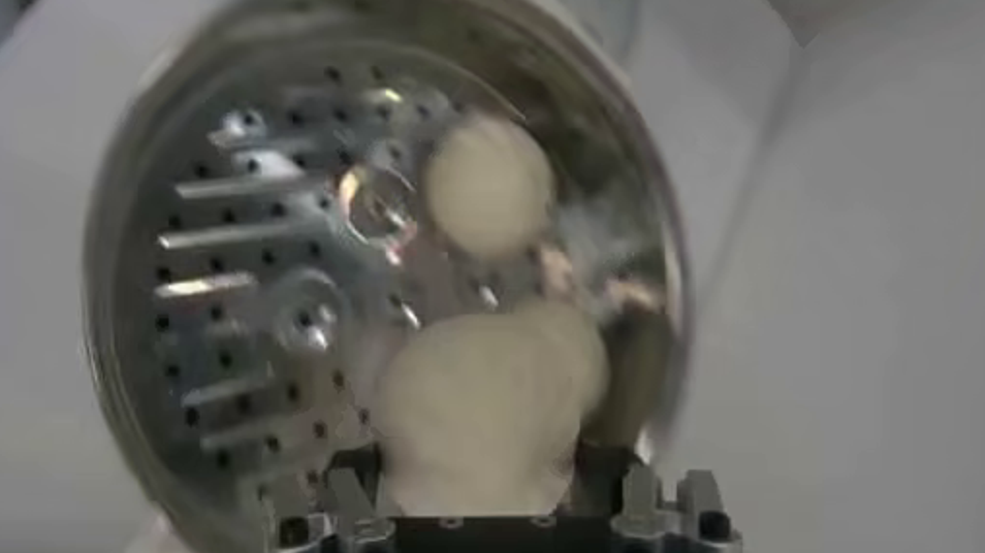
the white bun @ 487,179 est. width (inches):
3.0
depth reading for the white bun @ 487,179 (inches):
13.2
